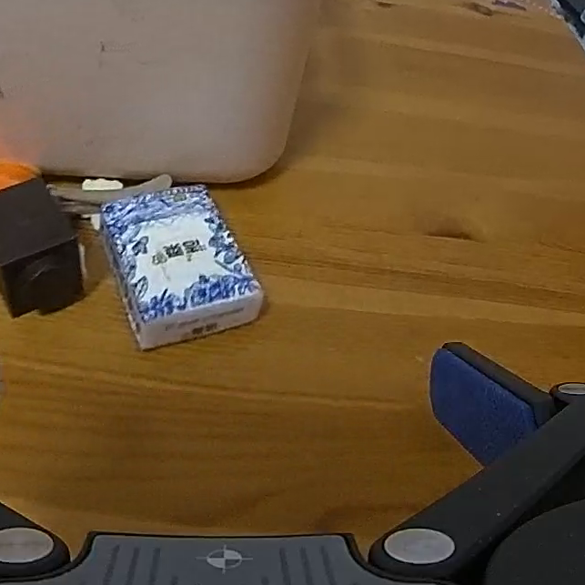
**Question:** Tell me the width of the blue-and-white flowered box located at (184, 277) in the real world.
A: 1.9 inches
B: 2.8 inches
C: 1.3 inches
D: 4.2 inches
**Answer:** A: 1.9 inches

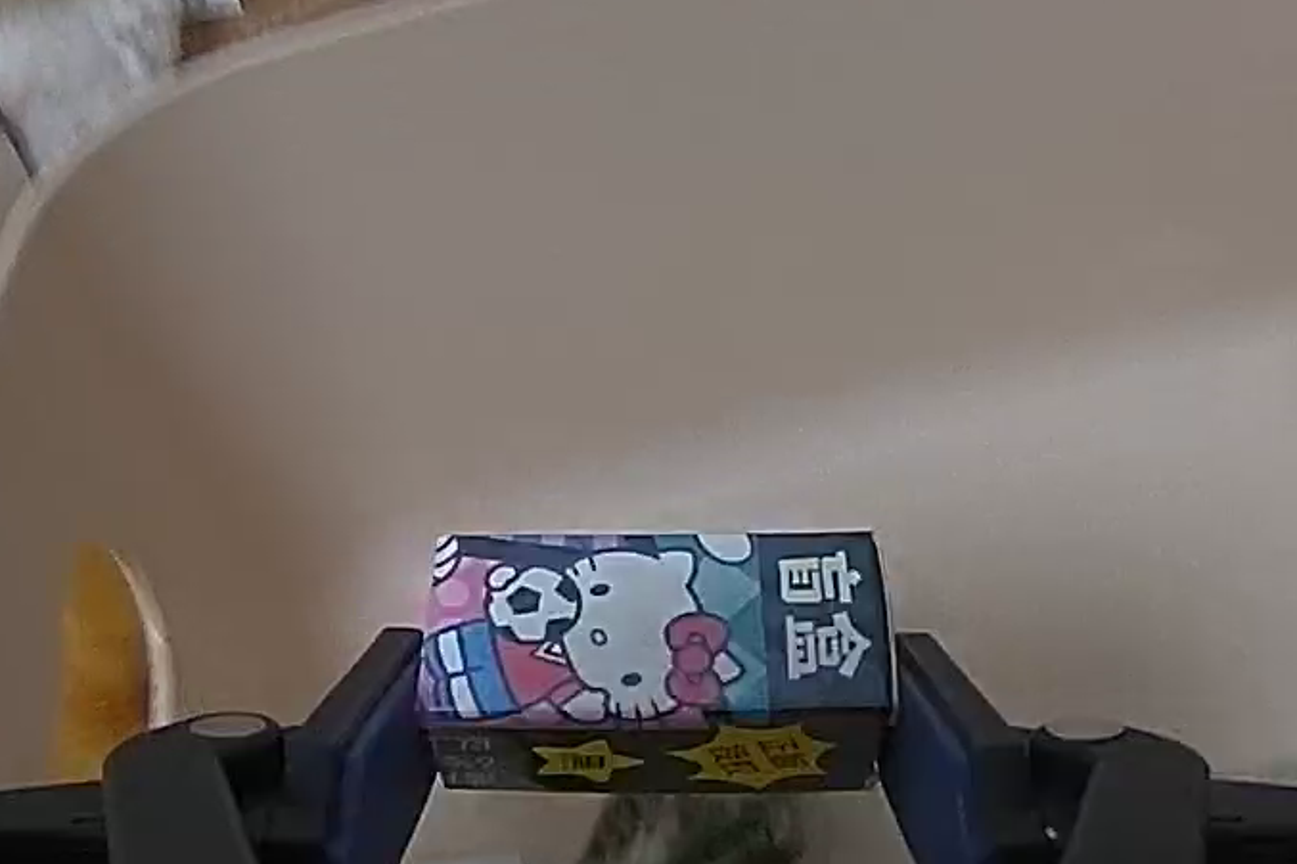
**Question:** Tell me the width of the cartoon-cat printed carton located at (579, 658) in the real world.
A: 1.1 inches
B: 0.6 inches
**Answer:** A: 1.1 inches

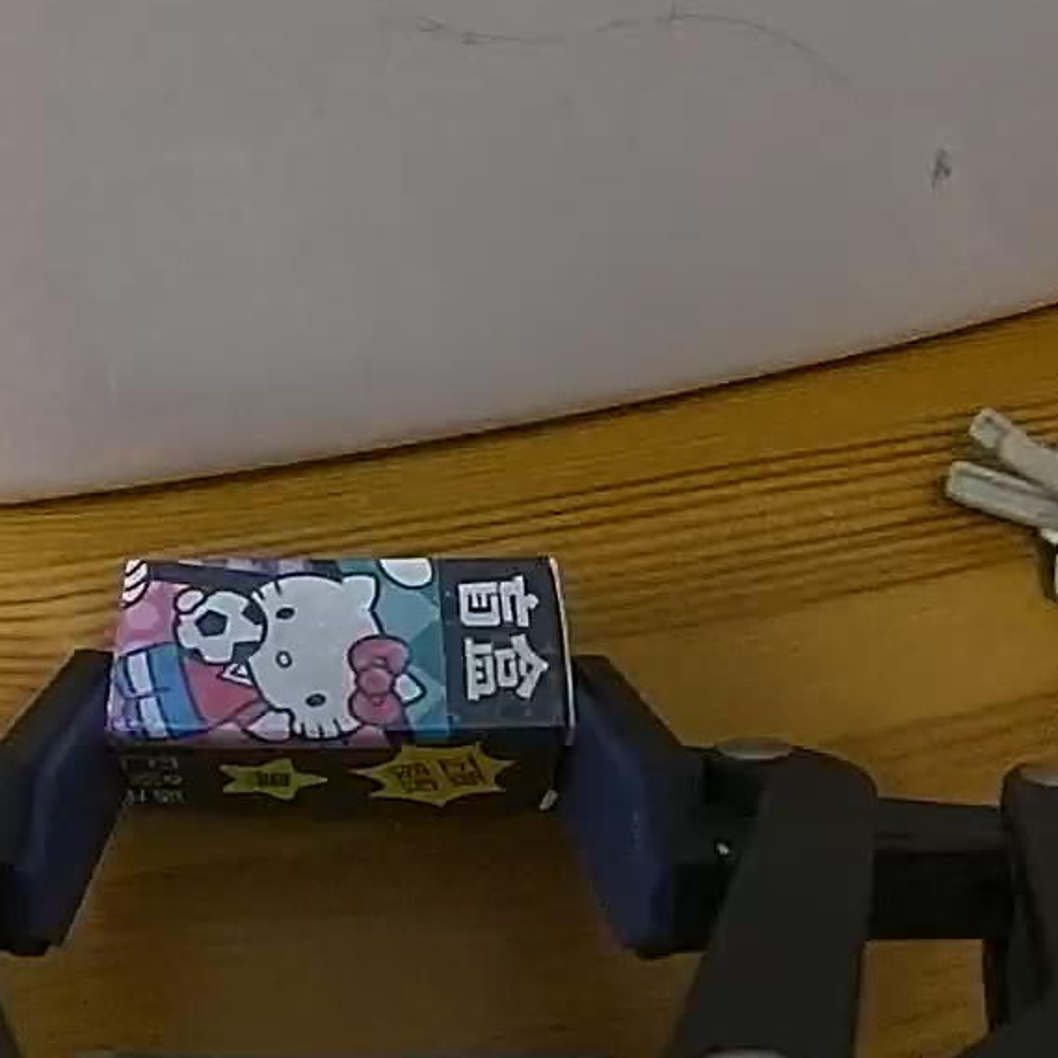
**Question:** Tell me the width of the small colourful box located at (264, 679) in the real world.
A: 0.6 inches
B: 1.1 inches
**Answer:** B: 1.1 inches

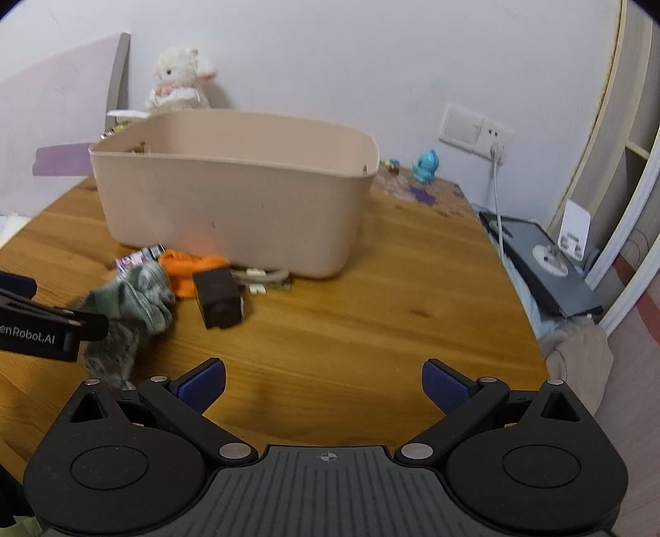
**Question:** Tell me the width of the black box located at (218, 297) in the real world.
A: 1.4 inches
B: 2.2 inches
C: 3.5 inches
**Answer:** A: 1.4 inches

